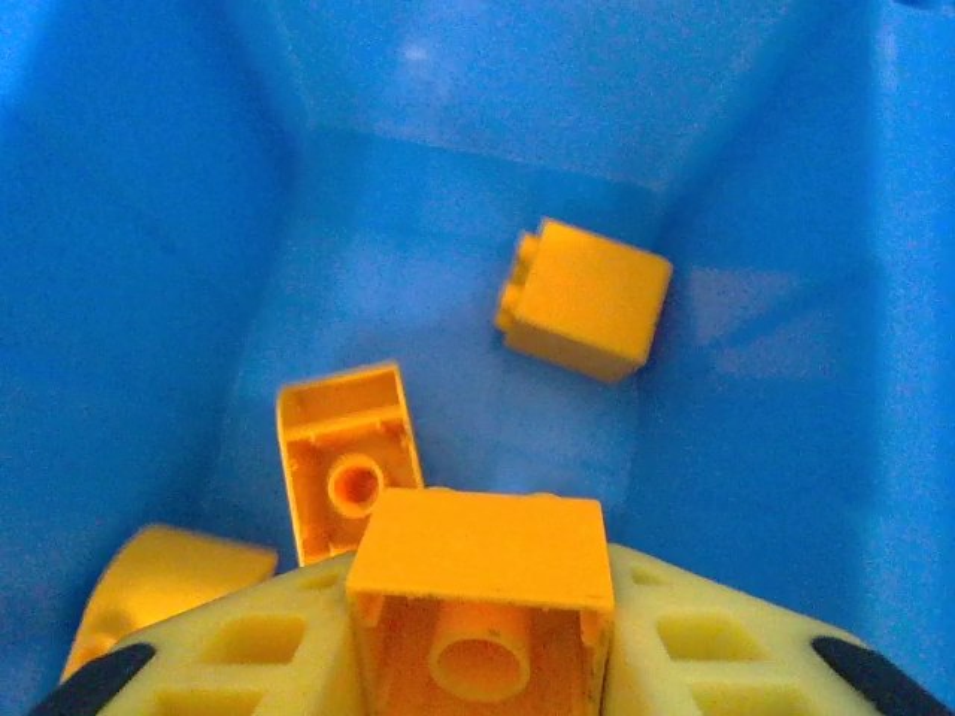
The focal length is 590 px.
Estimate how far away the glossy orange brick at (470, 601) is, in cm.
6.7
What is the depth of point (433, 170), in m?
0.204
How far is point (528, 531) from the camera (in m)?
0.074
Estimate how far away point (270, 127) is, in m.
0.180
